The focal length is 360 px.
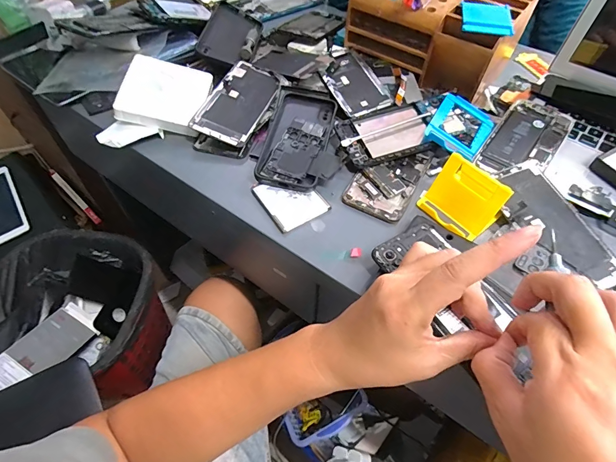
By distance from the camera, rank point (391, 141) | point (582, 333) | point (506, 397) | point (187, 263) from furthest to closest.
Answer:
point (187, 263) > point (391, 141) > point (506, 397) > point (582, 333)

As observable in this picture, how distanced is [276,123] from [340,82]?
0.12m

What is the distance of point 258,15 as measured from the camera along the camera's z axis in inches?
25.19

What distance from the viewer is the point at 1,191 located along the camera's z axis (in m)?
1.05

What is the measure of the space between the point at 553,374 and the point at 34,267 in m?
0.96

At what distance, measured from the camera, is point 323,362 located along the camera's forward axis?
0.956ft

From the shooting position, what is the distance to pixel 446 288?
230 millimetres

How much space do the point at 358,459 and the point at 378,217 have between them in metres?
0.49

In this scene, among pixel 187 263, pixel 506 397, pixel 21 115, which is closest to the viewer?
pixel 506 397

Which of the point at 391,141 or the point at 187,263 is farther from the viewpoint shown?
the point at 187,263

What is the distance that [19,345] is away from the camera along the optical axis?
0.66 metres

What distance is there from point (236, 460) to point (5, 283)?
0.66 metres

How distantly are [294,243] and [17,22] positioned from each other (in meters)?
0.55

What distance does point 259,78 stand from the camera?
0.51m

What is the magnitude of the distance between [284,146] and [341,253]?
0.491ft

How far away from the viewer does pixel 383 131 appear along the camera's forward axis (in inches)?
17.71

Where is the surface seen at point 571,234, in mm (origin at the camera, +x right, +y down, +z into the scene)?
(271, 4, 372)

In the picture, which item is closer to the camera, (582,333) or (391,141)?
(582,333)

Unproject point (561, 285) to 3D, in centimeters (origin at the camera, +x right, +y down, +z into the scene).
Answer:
(15.3, 3.3, 21.9)

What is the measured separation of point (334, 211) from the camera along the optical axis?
0.40 meters

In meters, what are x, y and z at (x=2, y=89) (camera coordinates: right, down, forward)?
(-0.673, -0.312, 0.797)

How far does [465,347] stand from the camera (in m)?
0.27

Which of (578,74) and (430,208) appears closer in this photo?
(430,208)
